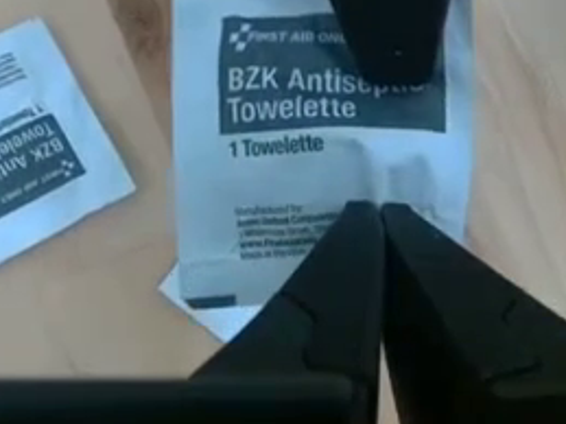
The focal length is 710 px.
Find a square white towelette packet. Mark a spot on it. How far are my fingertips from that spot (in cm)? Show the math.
Where the fingertips would meet: pixel (384, 231), depth: about 10.9 cm
Square white towelette packet: pixel (265, 130), depth: about 11.2 cm
Ahead = object depth - fingertip depth = 11.2 - 10.9 = 0.3 cm
Right of the fingertips: about -1.8 cm
Down from the fingertips: about -1.5 cm
Straight-line distance = sqrt(ahead^2 + right^2 + down^2) = sqrt(0.3^2 + (-1.8)^2 + (-1.5)^2) = 2.4 cm
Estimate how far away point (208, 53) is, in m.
0.113
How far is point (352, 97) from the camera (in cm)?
11.2
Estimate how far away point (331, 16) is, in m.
0.114
